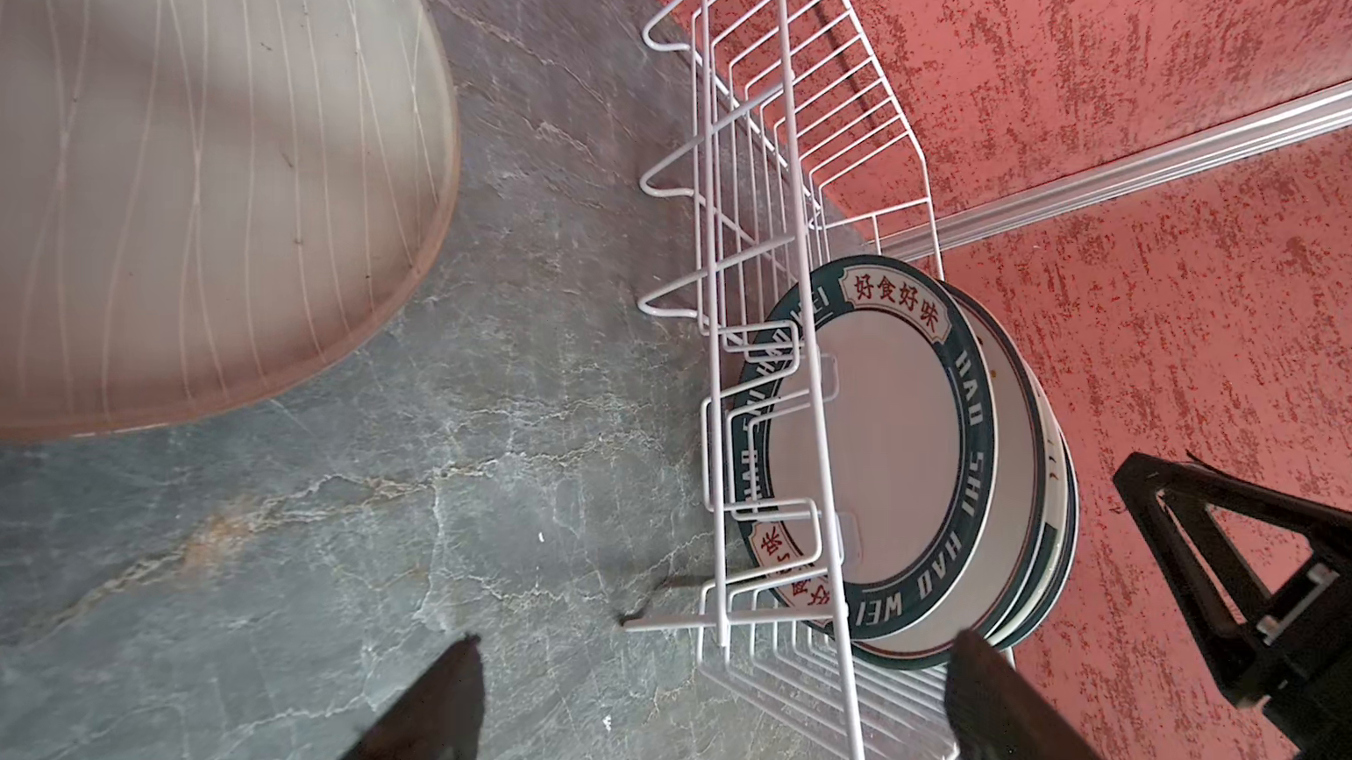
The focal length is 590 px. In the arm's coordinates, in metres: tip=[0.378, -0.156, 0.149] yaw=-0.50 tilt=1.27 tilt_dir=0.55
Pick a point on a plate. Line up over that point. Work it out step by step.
Plate: pixel (912, 427)
Where the gripper would land: (288, 670)
Error right in the picture ≈ 0.188 m
Error up in the picture ≈ 0.098 m
Picture right, in the arm's axes = (cos(yaw), sin(yaw)) = (cos(-0.50), sin(-0.50)) = (0.878, -0.479)
Picture up, in the arm's axes = (-sin(yaw), cos(yaw)) = (0.479, 0.878)
Move = error right × picture right + error up × picture up = 0.188 × (0.878, -0.479) + 0.098 × (0.479, 0.878) = (0.212, -0.004) m
Target = tip + move = (0.378, -0.156) + (0.212, -0.004) = (0.590, -0.160) m
Distance to move = √(0.212² + (-0.004)²) = 0.212 m
Lined up to begin with (within 0.02 m)? 0.212 ≥ 0.02, so no
